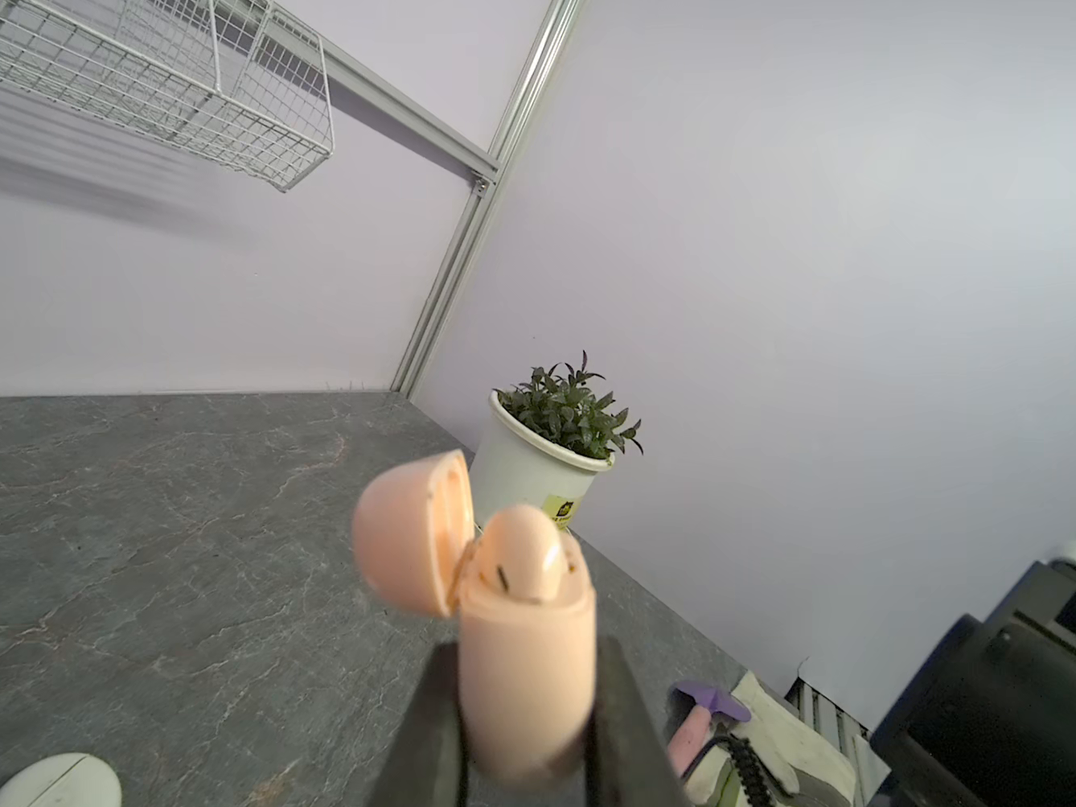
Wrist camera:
Prompt: What camera-frame translation would place the pale pink charging case near 527,645 exactly where the earbud near 522,558 is (left/right, up/down, forward/back)?
Response: Left by 0.00 meters; up by 0.01 meters; forward by 0.01 meters

Prompt: Is the earbud near 522,558 too wide for the robot's fingers, which open to 0.03 meters? Write 1 for yes and 0 for no.
Response: 0

